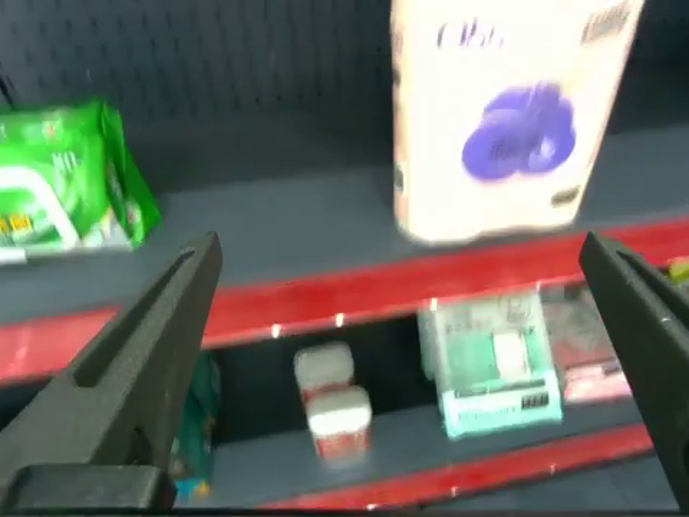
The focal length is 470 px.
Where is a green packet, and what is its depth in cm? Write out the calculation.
Pixel: (29, 188)
Endpoints: (26, 111), (36, 254)
Span in pixels = √((36 − 26)² + (254 − 111)²) = 143 px
Physical span ≈ 10.4 cm
Distance from the camera = focal length × physical span ÷ span in pixels = 470 × 10.4 ÷ 143 = 34.2 cm
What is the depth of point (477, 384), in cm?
67.8
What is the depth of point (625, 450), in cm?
70.8
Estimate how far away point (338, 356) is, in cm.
68.2
